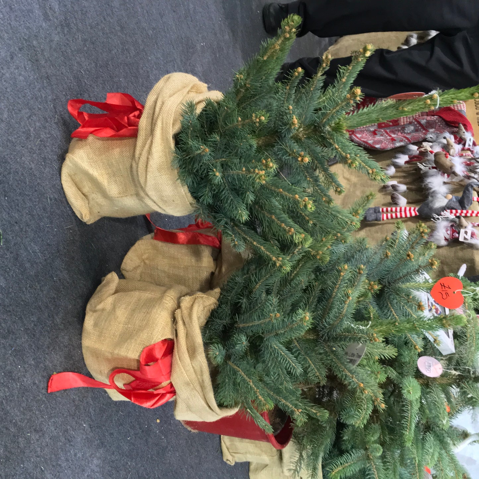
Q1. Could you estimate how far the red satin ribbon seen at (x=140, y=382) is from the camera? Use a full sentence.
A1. The red satin ribbon seen at (x=140, y=382) sits 104.7 cm from the camera.

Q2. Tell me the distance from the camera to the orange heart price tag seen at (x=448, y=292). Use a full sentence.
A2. The distance between the camera and the orange heart price tag seen at (x=448, y=292) comes out to 100.1 cm.

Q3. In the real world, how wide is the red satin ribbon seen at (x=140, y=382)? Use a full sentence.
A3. For the red satin ribbon seen at (x=140, y=382), the width is 10.6 cm.

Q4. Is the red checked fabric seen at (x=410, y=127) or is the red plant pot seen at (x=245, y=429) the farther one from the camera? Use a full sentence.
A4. Of the red checked fabric seen at (x=410, y=127) and the red plant pot seen at (x=245, y=429), the more remote from the camera is the red checked fabric.

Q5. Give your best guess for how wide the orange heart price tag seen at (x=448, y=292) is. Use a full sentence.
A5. For the orange heart price tag seen at (x=448, y=292), the width is 6.3 cm.

